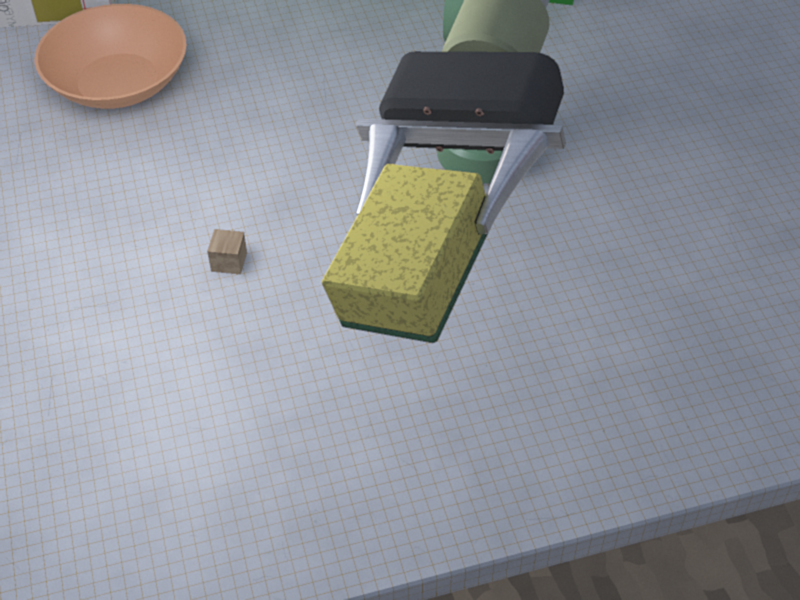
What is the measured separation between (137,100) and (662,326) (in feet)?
1.665

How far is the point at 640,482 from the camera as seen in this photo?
88.7 centimetres

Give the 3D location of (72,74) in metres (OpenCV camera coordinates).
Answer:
(-0.309, -0.213, 1.167)

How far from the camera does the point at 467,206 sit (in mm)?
696

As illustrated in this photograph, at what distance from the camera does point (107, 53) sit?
1190mm

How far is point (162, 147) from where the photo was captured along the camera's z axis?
1.114 m

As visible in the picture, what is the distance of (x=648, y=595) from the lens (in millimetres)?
1555

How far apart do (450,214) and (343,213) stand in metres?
0.378

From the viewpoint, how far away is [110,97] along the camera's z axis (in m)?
1.099

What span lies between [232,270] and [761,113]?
507 millimetres

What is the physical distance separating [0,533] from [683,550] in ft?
3.239

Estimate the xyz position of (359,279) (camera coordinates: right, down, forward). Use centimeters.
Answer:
(-2.2, -1.1, 67.6)

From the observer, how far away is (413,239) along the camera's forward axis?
0.685 metres

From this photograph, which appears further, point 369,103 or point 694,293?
point 369,103

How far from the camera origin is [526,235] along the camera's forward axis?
1042 millimetres

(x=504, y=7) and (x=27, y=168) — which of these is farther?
(x=27, y=168)

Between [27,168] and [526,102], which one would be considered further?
[27,168]

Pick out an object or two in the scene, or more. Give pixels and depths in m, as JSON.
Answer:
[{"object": "sponge", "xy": [407, 253], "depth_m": 0.680}]
